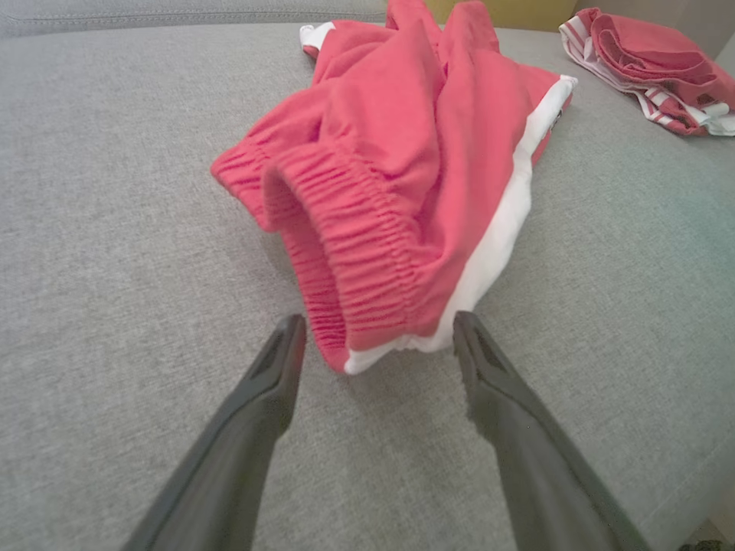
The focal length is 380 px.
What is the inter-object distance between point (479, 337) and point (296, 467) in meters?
0.068

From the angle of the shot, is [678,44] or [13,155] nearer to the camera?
[13,155]

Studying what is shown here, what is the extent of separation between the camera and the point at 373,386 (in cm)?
13.0

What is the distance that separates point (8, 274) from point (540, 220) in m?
0.230

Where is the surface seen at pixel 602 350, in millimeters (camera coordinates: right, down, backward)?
(104, 33, -160)

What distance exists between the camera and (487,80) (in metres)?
0.187

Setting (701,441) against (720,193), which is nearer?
(701,441)

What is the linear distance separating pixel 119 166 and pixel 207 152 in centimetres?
3.9

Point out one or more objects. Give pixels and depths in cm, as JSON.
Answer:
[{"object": "garment", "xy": [423, 153], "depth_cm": 10.7}]

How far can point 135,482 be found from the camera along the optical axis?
0.334 ft

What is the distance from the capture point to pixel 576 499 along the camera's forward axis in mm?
55

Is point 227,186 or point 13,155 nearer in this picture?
point 227,186

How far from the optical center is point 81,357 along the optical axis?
118 millimetres

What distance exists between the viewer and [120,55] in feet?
0.826

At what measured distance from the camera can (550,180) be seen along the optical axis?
0.222 metres

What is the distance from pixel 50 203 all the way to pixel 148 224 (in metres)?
0.042

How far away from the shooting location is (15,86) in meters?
0.210

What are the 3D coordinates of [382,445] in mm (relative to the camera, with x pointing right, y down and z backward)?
(5, 56, -120)
